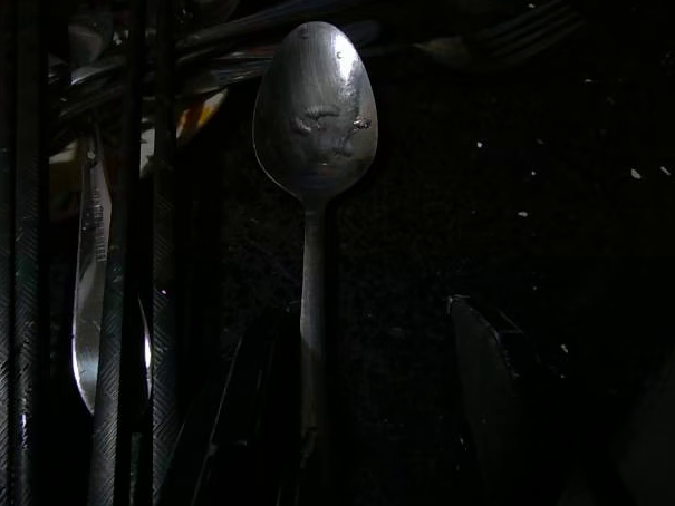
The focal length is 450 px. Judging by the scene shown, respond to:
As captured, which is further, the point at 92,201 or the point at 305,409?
the point at 92,201

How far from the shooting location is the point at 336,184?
0.129 metres

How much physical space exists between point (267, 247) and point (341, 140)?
3.9 cm

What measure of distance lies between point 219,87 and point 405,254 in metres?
0.080

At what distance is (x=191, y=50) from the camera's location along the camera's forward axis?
0.481 feet

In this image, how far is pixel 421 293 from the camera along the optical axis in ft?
0.406

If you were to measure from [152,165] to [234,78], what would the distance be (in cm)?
4.4

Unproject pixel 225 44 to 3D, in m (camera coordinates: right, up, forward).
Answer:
(-0.038, 0.071, 0.151)

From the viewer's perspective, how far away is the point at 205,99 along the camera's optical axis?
0.466ft

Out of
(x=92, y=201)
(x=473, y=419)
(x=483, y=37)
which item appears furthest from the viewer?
(x=483, y=37)

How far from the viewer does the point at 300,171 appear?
131mm

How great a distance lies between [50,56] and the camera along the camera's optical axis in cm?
13.4

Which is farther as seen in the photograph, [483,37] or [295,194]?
[483,37]

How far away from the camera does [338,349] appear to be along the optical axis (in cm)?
10.3

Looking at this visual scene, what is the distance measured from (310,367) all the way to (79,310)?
5.7cm

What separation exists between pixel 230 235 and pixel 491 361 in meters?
0.079

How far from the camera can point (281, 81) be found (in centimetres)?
14.1

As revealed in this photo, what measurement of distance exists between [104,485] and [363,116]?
113mm

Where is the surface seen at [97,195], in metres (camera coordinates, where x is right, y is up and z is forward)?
(-0.063, 0.015, 0.118)

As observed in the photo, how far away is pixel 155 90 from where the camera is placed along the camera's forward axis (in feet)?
0.441

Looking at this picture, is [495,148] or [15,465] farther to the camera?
[495,148]

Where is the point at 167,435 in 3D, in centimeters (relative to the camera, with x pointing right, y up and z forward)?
(-3.6, -3.9, 9.5)

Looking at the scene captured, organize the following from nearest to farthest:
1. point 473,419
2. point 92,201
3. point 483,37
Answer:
point 473,419 → point 92,201 → point 483,37
